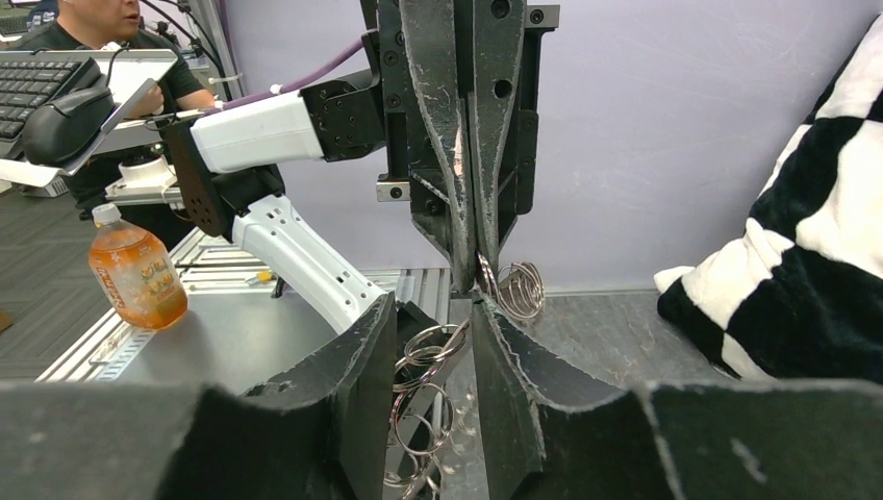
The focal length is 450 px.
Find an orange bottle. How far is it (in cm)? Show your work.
Pixel: (130, 263)
Opposite edges: (102, 205), (163, 327)
Size in the image = sqrt((163 - 102)^2 + (327 - 205)^2) = 136 px
Real size: about 20.3 cm
Distance = focal length * real size / size in the image = 450 * 20.3 / 136 = 67.2 cm
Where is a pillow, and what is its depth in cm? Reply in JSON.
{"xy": [774, 306], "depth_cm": 47.3}
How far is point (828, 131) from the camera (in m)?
0.508
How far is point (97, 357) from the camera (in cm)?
66.6
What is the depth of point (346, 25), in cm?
60.1
